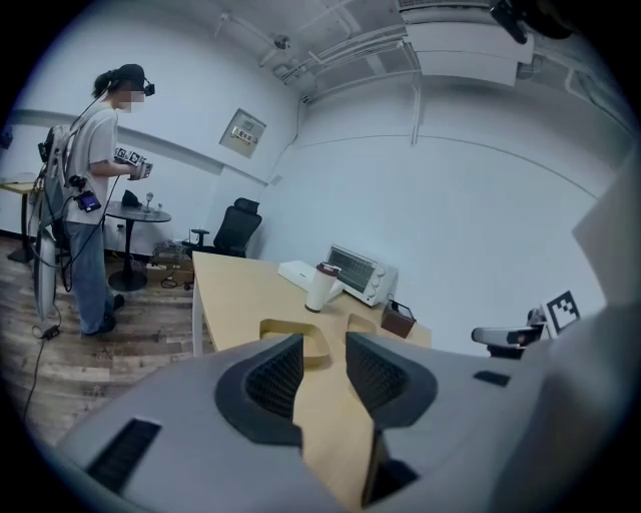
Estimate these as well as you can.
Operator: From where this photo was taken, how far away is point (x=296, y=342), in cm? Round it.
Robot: 10
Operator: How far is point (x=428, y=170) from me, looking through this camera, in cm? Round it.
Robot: 89
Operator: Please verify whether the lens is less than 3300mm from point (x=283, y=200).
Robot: Yes
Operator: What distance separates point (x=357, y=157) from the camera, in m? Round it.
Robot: 1.29
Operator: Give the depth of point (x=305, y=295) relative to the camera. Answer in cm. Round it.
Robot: 69
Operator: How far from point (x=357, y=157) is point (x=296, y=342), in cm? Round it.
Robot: 161
